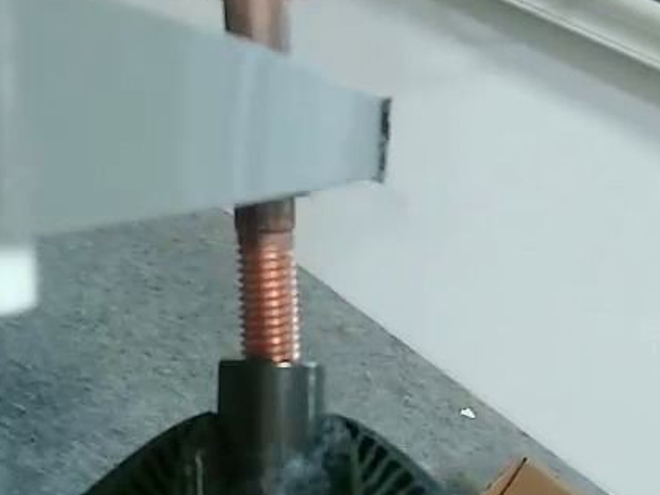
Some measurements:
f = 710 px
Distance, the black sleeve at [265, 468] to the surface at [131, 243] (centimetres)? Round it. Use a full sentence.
As the crow flies, the black sleeve at [265, 468] to the surface at [131, 243] is 43 cm.

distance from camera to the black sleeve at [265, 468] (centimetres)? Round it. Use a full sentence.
The black sleeve at [265, 468] has a depth from the camera of 10 cm.

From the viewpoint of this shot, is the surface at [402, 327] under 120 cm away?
Yes.

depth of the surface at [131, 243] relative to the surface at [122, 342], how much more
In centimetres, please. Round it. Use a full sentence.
From the viewpoint, the surface at [131, 243] is farther than the surface at [122, 342] by approximately 12 cm.

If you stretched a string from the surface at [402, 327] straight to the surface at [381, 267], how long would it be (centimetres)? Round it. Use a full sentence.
The surface at [402, 327] and the surface at [381, 267] are 5 cm apart.

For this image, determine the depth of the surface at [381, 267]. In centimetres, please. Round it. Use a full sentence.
The camera's distance to the surface at [381, 267] comes out to 55 cm.

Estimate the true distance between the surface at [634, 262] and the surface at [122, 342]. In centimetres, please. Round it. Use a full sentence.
The segment joining the surface at [634, 262] and the surface at [122, 342] has a length of 31 cm.

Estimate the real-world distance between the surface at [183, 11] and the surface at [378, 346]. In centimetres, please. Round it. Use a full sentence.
The actual distance between the surface at [183, 11] and the surface at [378, 346] is close to 35 cm.

